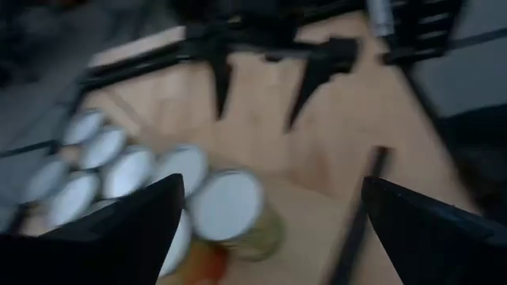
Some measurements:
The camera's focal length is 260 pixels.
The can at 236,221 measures 6 centimeters across.
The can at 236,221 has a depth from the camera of 21 centimeters.
